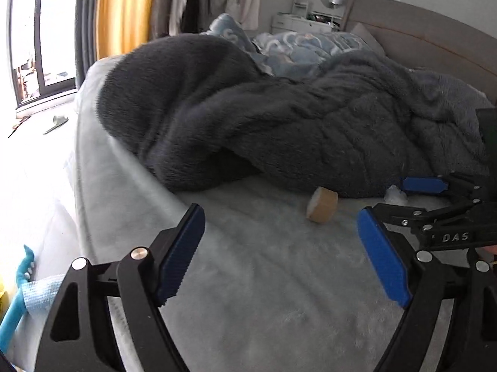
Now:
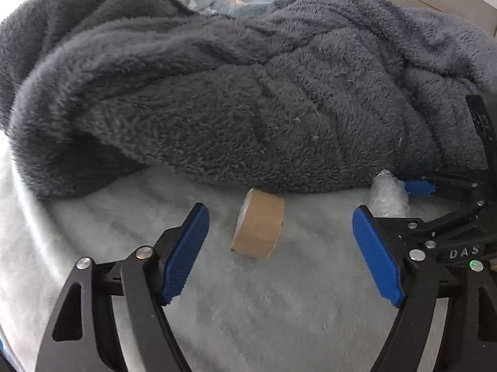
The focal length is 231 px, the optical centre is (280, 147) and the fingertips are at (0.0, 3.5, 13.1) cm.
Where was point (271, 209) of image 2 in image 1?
[331, 198]
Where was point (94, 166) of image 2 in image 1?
[216, 172]
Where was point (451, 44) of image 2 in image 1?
[442, 100]
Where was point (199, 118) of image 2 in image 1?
[296, 147]
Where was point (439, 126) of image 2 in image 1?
[433, 157]
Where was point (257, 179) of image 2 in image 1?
[320, 184]
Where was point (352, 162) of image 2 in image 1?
[372, 178]
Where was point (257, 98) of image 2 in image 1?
[322, 138]
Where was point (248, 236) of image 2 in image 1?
[318, 211]
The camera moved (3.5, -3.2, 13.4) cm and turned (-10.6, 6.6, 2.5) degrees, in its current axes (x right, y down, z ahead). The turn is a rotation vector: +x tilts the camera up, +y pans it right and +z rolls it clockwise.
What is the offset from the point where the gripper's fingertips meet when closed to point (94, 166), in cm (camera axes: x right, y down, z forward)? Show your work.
Match in image 1: (216, 172)
Lens distortion: too large to triangulate
Depth by eye: about 12.7 cm
Right of the camera: about -13.5 cm
Down from the camera: about 1.4 cm
Offset = (right, down, depth) - fingertips = (-13.5, 1.4, 12.7) - (0.0, 3.5, 13.1) = (-13.5, -2.1, -0.4) cm
Between the fingers? no
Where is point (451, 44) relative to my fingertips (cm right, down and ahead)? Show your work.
Match in image 1: (442, 100)
Lens distortion: too large to triangulate
Depth by eye: about 19.6 cm
Right of the camera: about 20.3 cm
Down from the camera: about -12.1 cm
Offset = (right, down, depth) - fingertips = (20.3, -12.1, 19.6) - (0.0, 3.5, 13.1) = (20.3, -15.6, 6.5) cm
Between the fingers? no
